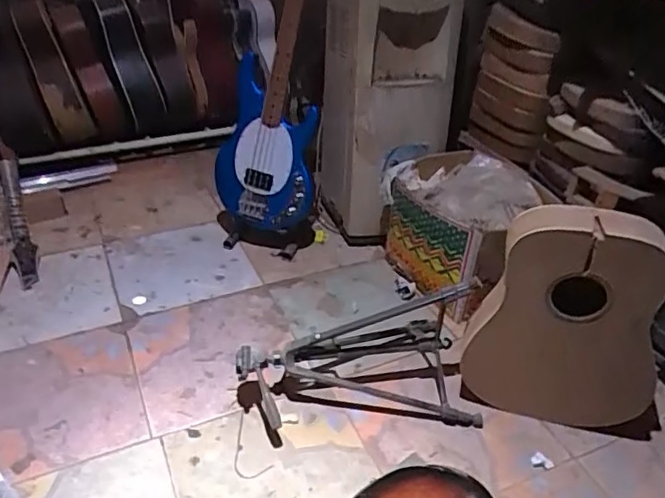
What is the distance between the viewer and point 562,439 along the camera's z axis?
4.089ft

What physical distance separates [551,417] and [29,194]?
1.820 meters

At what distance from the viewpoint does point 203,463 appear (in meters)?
1.176

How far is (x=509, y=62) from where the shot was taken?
151.5 centimetres

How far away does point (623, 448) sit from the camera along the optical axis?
122.8 cm

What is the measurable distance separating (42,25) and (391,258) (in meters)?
1.511

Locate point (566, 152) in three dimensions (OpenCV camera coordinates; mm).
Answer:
(632, -262, 1543)

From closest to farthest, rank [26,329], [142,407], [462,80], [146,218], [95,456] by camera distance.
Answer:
[95,456]
[142,407]
[26,329]
[462,80]
[146,218]

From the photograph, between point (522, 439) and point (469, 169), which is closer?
point (522, 439)

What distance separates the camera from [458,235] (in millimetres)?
1416

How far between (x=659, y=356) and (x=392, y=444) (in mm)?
722

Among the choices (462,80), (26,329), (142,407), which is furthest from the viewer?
(462,80)

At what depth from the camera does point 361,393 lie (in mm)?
1307

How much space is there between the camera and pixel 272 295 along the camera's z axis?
1.613 metres

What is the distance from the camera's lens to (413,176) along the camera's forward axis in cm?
164.0

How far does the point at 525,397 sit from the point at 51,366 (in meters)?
1.119

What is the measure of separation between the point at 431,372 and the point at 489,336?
8.53 inches

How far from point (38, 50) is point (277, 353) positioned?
167.3 cm

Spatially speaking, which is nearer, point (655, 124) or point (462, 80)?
point (655, 124)

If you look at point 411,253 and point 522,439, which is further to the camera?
point 411,253

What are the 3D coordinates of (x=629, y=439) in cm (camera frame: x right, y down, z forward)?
(65.0, 41.7, 125.1)

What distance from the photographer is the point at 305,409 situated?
130.8 cm

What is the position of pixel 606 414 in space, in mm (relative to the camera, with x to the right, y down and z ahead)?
(593, 358, 1237)
